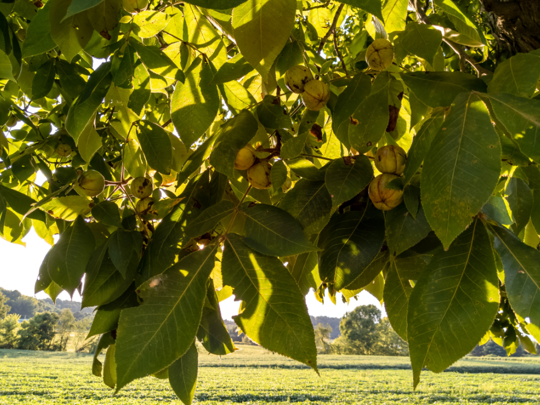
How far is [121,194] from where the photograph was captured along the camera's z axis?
3.69 ft

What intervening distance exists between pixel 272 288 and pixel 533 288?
325mm

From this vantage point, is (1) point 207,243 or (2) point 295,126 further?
(2) point 295,126

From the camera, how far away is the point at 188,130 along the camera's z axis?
0.71 m

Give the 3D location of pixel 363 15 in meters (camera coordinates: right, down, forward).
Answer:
(0.78, -1.57, 3.01)

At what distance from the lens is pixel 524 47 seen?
6.07ft

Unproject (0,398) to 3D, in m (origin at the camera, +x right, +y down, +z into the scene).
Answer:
(-10.39, 7.54, 13.64)

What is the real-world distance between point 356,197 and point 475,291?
25cm

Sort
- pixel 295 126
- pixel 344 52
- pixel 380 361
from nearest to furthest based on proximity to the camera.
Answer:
pixel 295 126, pixel 344 52, pixel 380 361

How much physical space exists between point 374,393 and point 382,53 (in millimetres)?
17672

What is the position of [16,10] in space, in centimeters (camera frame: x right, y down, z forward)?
(-89, -67, 124)

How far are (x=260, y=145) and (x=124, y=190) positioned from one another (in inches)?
15.4

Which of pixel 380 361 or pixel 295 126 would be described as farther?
pixel 380 361

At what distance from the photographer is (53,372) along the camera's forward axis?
58.5 feet

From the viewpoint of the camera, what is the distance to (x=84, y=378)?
16280 mm

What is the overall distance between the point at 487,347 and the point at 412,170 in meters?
34.3

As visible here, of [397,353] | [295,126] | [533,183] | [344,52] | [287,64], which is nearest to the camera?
[533,183]

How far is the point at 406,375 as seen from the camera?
18.9 meters

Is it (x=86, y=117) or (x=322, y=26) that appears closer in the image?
(x=86, y=117)

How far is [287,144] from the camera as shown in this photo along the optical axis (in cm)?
59

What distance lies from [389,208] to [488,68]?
3393mm

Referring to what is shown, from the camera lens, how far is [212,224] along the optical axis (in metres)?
0.60

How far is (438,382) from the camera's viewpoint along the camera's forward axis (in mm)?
17030
